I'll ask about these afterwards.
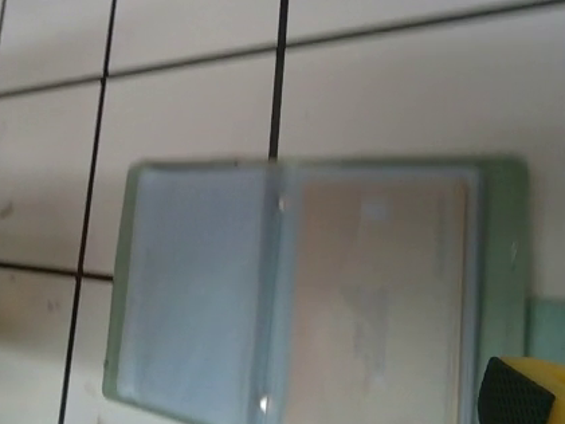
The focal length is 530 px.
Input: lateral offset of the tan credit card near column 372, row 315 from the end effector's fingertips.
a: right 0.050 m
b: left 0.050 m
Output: a
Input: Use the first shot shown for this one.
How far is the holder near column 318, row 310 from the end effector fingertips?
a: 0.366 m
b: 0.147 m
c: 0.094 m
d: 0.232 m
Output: c
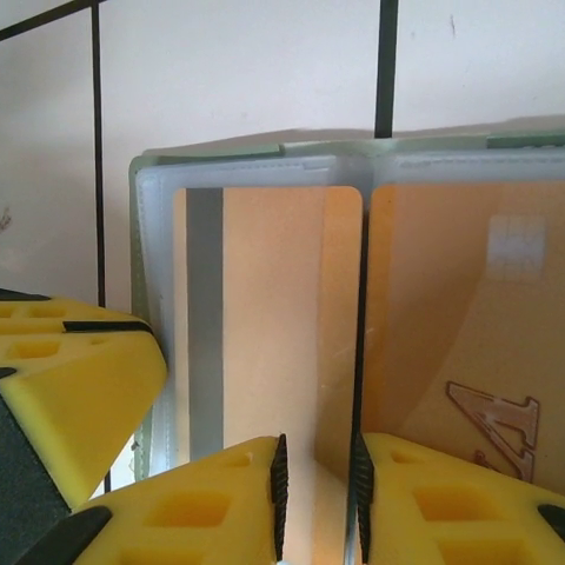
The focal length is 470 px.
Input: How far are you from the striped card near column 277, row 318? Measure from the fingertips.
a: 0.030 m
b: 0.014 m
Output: a
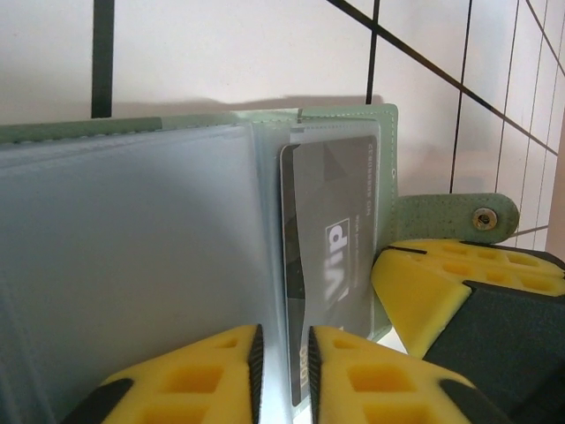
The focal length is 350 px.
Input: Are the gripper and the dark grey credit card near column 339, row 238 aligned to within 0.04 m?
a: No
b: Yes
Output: b
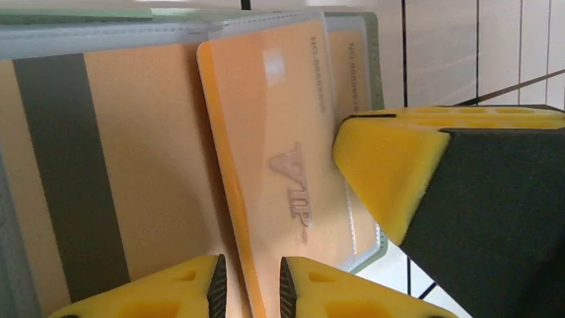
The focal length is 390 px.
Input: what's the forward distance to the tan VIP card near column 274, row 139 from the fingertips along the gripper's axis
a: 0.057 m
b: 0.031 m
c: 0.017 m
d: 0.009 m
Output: b
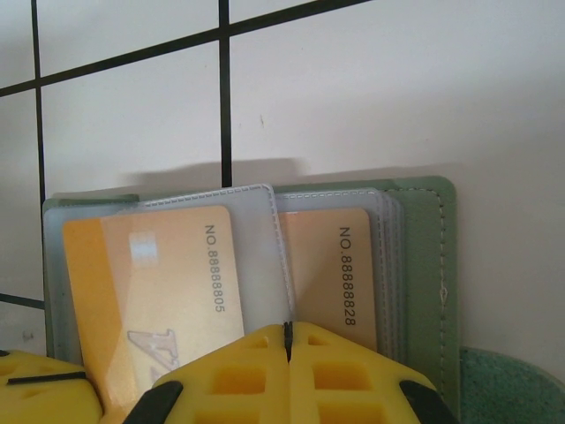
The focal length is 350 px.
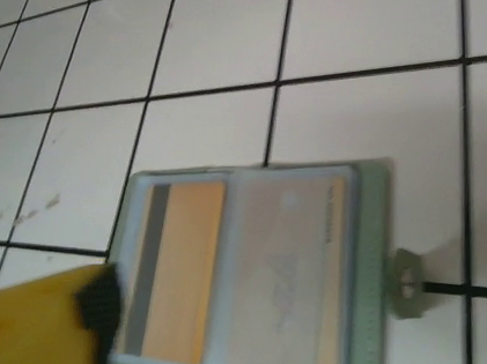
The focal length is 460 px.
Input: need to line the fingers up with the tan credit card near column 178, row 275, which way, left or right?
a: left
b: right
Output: a
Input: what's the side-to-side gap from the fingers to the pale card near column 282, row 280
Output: left 0.010 m
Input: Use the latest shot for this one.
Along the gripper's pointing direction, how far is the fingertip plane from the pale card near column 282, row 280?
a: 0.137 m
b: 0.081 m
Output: b
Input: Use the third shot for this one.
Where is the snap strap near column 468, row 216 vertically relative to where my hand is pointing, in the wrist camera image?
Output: up 0.006 m
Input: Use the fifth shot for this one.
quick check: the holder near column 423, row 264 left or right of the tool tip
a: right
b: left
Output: a
